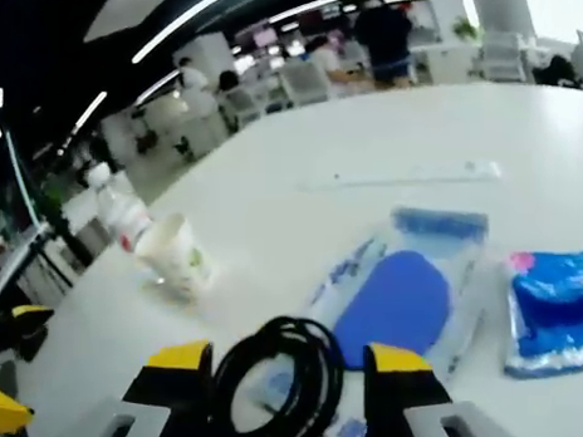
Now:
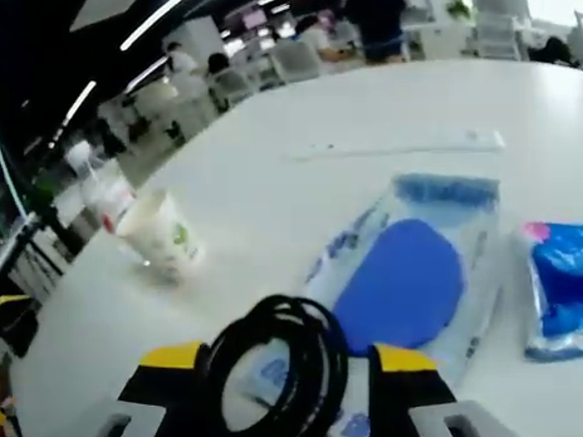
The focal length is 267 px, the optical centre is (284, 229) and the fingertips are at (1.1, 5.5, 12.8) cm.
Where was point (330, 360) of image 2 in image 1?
[329, 373]
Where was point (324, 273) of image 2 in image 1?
[327, 297]
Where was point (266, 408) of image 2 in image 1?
[272, 413]
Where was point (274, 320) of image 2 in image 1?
[281, 338]
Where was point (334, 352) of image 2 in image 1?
[333, 366]
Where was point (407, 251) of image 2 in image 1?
[402, 279]
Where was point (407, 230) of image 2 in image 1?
[403, 260]
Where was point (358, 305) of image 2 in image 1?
[356, 326]
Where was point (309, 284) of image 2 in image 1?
[313, 307]
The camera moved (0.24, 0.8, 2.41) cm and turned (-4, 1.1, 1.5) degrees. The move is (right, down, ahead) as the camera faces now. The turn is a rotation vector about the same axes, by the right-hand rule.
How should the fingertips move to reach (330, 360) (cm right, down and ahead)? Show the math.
In image 1: (329, 373)
Lens distortion: too large to triangulate
Depth ≈ 13.3 cm
Right of the camera ≈ 2.6 cm
Down from the camera ≈ 7.3 cm
From the fingertips = (right, down, depth) - fingertips = (2.6, 7.3, 13.3) - (1.1, 5.5, 12.8) = (1.5, 1.8, 0.5) cm
Is that point where the fingertips would close? maybe
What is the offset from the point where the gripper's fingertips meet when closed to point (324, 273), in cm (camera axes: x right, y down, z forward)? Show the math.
In image 1: (327, 297)
Lens distortion: small
With the camera's turn undone = (327, 297) rotated by (4, -1.1, -1.5) degrees = (323, 276)
Disparity in y = 276 - 273 = 3 px, too small to triangulate
Depth ≈ 19.4 cm
Right of the camera = (x - centre x) · depth / focal length = (324 - 284) · 19.4 / 267 = 2.9 cm
Down from the camera = (y - centre y) · depth / focal length = (273 - 229) · 19.4 / 267 = 3.2 cm
From the fingertips = (right, down, depth) - fingertips = (2.9, 3.2, 19.4) - (1.1, 5.5, 12.8) = (1.8, -2.3, 6.6) cm
Is that point where the fingertips would close? no
